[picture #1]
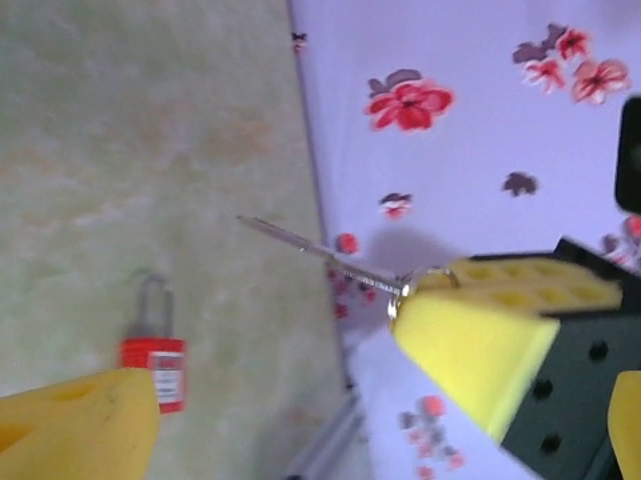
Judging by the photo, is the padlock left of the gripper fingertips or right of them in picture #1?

left

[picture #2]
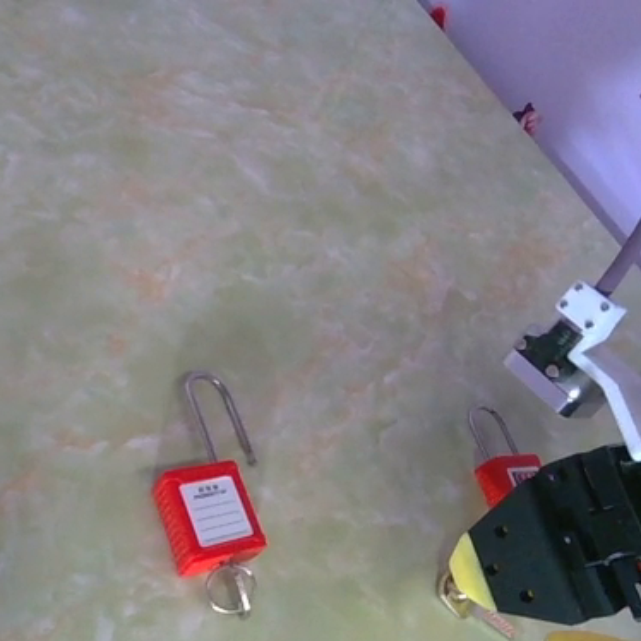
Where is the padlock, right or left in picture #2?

left

